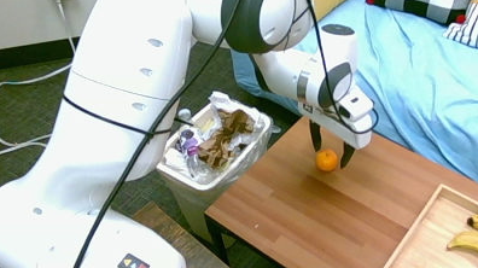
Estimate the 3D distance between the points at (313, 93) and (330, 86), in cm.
3.6
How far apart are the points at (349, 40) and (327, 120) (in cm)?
22.1
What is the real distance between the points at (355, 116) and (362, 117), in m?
0.03
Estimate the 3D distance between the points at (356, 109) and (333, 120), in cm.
8.5
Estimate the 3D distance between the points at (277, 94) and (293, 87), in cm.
5.1
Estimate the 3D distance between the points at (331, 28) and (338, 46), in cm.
5.0
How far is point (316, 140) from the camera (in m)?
1.19
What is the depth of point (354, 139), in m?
1.07
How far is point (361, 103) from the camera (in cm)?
103.2
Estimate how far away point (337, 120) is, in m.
1.08
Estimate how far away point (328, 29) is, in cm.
95.6
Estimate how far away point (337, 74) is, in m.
0.91
